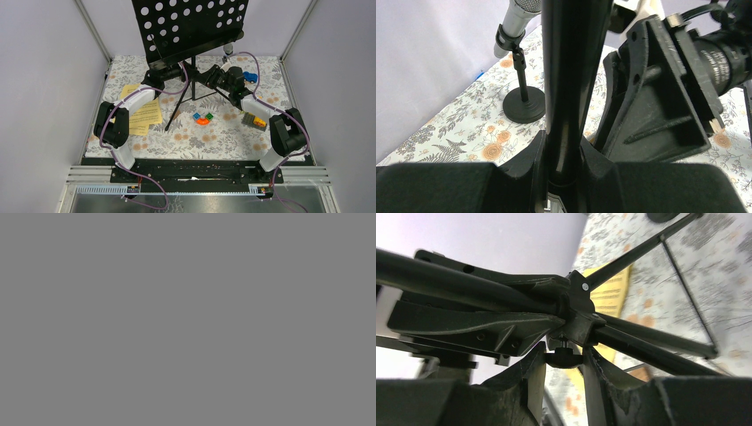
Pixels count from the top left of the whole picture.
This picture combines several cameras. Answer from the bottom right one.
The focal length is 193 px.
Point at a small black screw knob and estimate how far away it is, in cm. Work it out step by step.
Position in the image: (564, 356)
Opposite edges: (564, 347), (564, 368)
Size in the image = 368 - 347 = 21 px
Actual size ≈ 1.5 cm
Depth = focal length × actual size / size in the image = 193 × 1.5 / 21 = 13.8 cm
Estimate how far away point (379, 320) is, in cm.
14.9
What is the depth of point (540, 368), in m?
0.121
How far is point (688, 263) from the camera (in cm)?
32.1
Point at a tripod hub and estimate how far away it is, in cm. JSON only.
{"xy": [577, 315], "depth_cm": 13.4}
